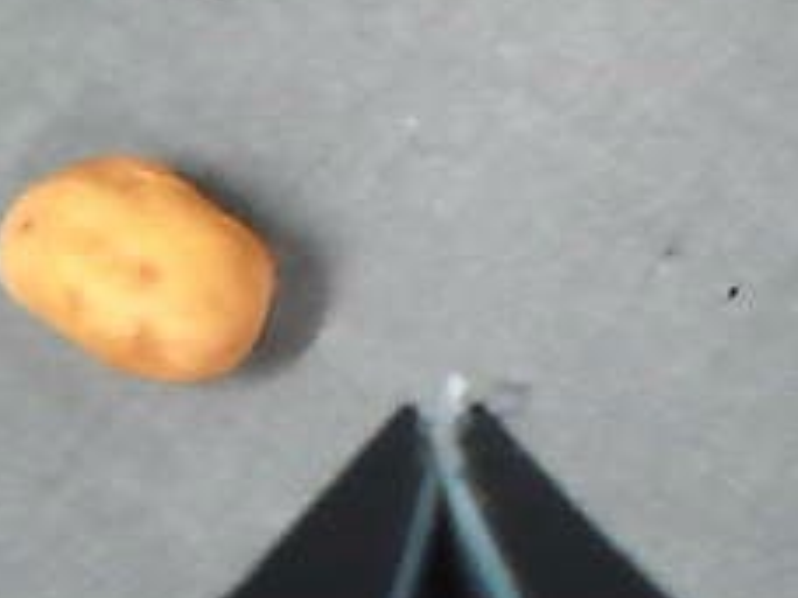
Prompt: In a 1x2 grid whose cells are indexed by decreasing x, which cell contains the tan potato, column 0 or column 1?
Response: Column 1

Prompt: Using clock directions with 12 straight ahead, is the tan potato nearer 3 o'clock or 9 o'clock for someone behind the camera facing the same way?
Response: 9 o'clock

